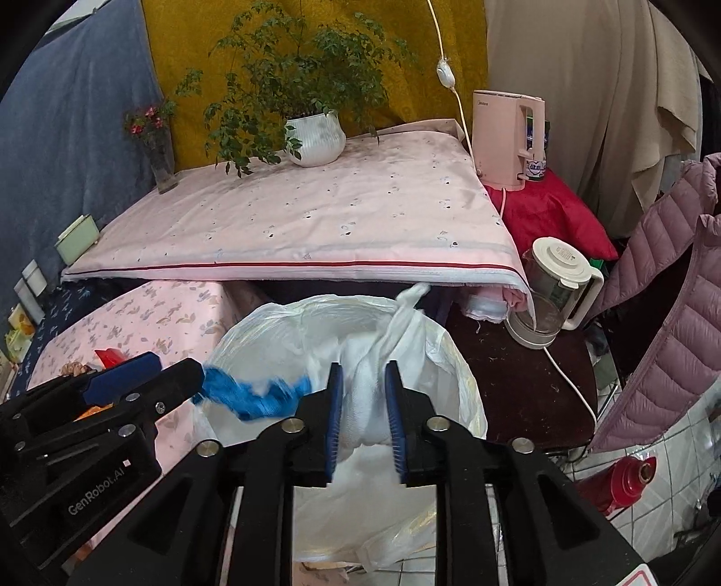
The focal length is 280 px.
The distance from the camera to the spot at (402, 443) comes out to eight centimetres.
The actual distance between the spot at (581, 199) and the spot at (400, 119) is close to seventy-one centimetres.
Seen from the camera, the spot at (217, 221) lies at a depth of forty-eight centimetres.
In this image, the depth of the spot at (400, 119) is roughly seventy-three centimetres.
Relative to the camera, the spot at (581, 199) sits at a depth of seventy-three centimetres.
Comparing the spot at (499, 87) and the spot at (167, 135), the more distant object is the spot at (167, 135).
